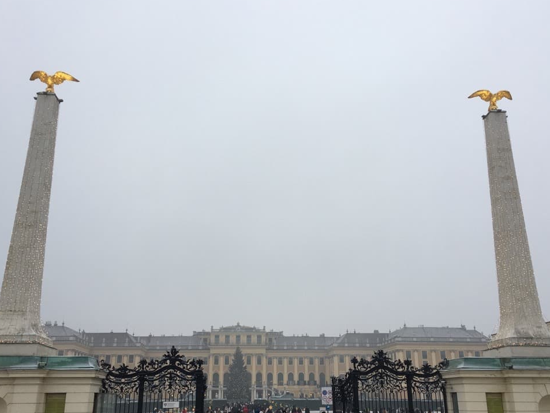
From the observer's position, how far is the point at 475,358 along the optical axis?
15793mm

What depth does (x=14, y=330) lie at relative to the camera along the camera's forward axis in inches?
622

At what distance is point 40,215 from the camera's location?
1730 centimetres

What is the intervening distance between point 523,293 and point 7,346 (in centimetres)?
1719

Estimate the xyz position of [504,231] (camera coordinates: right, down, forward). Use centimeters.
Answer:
(833, 91, 1788)

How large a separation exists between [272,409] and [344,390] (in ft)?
80.9

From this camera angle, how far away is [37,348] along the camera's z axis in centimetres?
1578

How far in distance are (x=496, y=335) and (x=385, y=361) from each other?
408 cm

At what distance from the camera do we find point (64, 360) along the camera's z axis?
51.0ft

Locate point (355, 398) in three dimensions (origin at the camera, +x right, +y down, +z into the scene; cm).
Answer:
(280, 670, 1702)

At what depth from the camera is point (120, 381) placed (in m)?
16.8

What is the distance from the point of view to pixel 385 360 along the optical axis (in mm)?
17403

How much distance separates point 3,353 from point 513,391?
16.1 meters

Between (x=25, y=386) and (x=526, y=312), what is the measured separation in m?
16.3

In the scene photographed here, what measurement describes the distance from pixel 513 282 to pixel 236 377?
2515 inches

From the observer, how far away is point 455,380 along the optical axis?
16100 mm

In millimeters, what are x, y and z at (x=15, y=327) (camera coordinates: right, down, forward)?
(-8313, 3870, 15869)

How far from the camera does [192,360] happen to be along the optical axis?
1712cm
